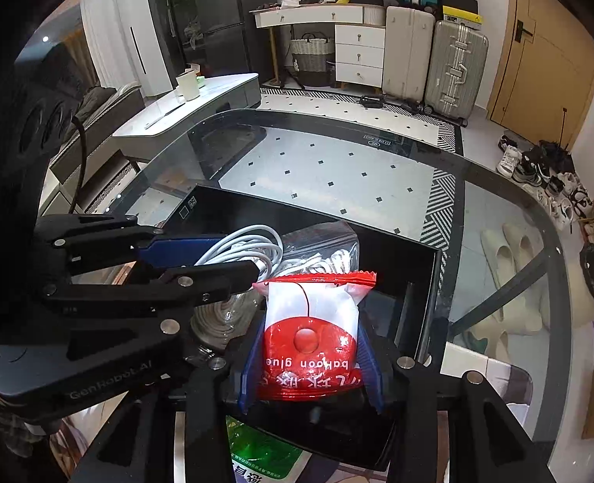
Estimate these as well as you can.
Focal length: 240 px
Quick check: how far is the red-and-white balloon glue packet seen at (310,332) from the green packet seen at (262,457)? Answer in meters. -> 0.104
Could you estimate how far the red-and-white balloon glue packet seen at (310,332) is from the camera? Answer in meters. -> 0.102
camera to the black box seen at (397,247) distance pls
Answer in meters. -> 0.128
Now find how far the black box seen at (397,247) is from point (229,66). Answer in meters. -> 2.305
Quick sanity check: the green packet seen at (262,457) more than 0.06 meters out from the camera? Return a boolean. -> true
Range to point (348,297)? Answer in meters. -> 0.110
